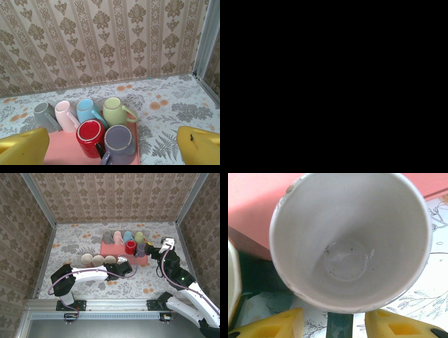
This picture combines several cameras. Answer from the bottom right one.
I'm the arm. In my wrist camera, how far is the mug at (x=348, y=235) above or below where I'm pointing?
Answer:
29 millimetres up in the wrist view.
quick check: the mug at (x=348, y=235) left or right of the tool tip
Answer:
The mug at (x=348, y=235)? right.
how far in front of the tool tip is the mug at (x=348, y=235), along the approach
Answer:
67 millimetres or so.
